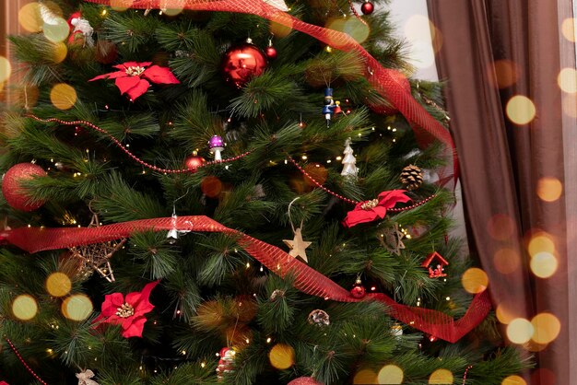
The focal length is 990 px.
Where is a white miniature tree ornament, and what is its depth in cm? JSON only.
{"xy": [348, 160], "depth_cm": 184.9}
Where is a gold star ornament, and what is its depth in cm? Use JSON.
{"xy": [298, 246], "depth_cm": 177.4}
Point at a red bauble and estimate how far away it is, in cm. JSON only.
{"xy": [242, 64], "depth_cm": 176.3}
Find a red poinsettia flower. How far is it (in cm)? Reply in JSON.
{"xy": [138, 77], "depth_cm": 175.9}
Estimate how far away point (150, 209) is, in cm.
174.8
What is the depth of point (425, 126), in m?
1.935
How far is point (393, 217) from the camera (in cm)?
187.0
